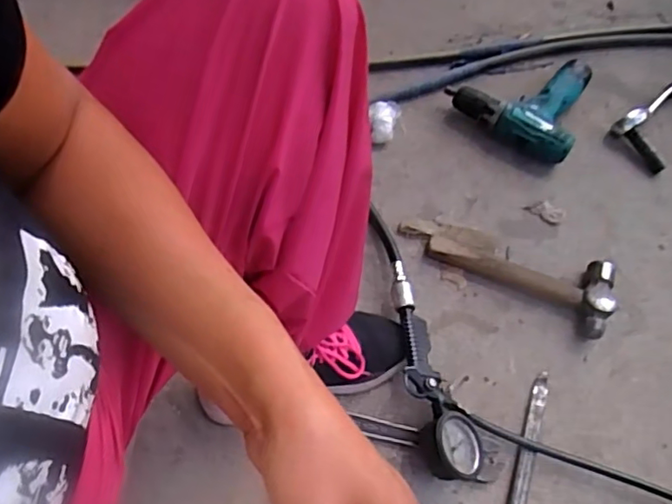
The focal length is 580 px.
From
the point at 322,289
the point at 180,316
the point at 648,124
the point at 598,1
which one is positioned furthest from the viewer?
the point at 598,1

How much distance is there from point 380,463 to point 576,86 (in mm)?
828

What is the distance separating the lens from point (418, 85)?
3.019 ft

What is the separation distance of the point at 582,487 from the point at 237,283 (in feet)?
1.884

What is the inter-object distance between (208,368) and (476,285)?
55.2 centimetres

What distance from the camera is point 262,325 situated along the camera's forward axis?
29.9 centimetres

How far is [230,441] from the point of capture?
0.669 metres

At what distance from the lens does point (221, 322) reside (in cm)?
29.9

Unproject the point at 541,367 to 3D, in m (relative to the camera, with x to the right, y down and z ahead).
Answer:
(0.260, 0.147, 0.754)

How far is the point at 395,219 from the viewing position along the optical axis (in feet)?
2.708

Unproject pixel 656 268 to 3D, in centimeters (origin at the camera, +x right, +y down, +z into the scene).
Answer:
(44.7, 2.5, 84.3)

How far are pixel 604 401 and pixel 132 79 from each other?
0.669 m

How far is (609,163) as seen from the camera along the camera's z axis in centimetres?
92.8

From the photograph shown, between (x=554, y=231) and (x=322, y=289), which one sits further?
(x=554, y=231)

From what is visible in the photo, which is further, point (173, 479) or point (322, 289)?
point (173, 479)

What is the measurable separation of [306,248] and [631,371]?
0.548 metres

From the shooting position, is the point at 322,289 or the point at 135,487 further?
the point at 135,487

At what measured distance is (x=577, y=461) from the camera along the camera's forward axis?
0.699 metres

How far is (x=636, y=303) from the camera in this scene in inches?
32.09

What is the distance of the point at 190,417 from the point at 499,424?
0.373 m

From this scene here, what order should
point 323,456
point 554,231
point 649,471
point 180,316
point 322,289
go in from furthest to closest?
point 554,231
point 649,471
point 322,289
point 180,316
point 323,456

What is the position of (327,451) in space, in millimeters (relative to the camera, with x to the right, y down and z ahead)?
(-4, 93, 269)

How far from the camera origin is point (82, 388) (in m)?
0.237
